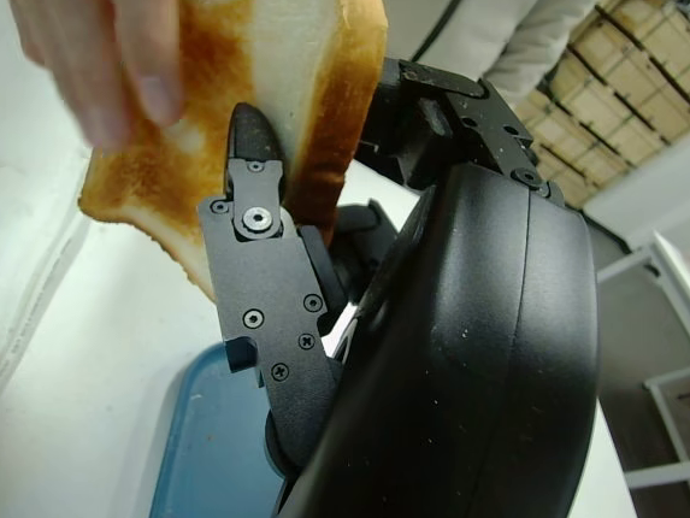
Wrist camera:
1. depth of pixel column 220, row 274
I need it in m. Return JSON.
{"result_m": 0.074}
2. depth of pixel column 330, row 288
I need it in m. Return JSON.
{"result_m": 0.078}
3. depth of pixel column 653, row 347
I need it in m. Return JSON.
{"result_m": 2.238}
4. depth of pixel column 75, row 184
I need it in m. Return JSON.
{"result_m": 0.272}
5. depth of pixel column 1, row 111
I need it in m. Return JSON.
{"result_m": 0.273}
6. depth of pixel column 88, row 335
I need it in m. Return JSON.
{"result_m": 0.221}
